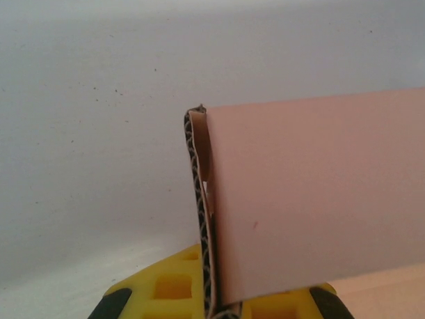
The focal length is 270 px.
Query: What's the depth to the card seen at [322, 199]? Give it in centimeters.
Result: 5.9 centimeters
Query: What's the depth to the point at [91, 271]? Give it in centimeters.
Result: 12.3 centimeters
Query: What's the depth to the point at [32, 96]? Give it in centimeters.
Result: 12.4 centimeters
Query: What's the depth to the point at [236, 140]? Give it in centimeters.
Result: 6.1 centimeters
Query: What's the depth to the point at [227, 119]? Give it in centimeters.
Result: 6.3 centimeters
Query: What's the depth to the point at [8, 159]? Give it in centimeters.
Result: 11.7 centimeters
